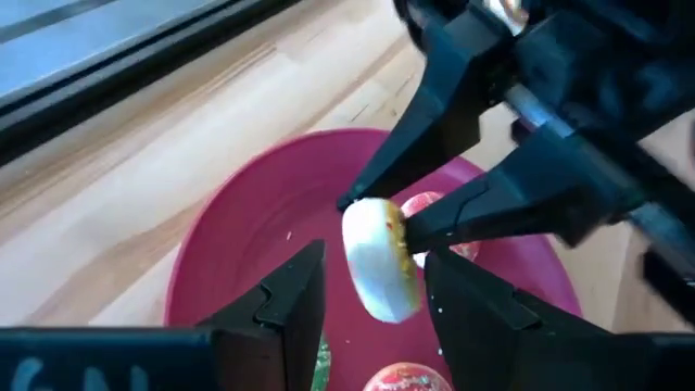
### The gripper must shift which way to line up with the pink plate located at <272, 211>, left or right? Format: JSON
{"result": "left"}

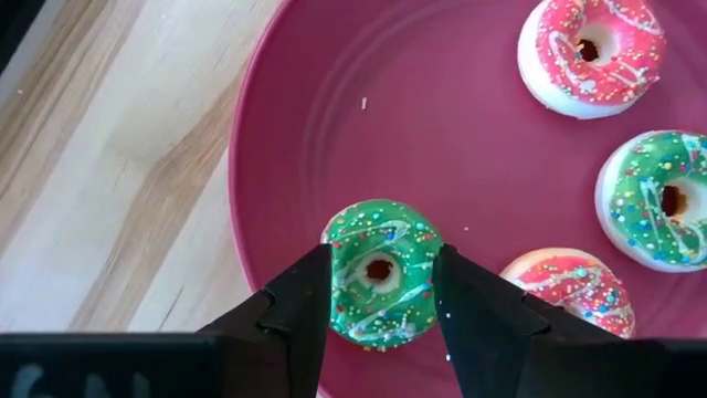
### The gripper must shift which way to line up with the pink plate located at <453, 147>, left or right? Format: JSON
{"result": "right"}

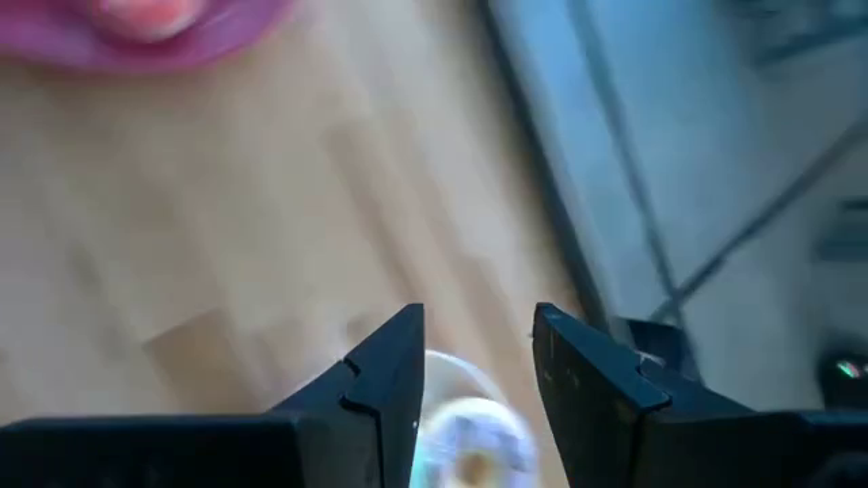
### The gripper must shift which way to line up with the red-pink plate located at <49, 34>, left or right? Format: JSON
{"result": "left"}

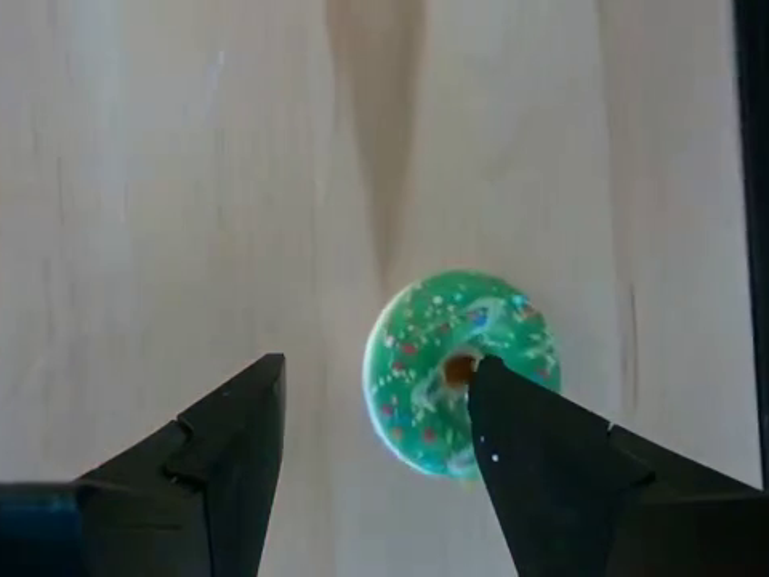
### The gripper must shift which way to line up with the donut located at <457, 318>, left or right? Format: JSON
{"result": "right"}

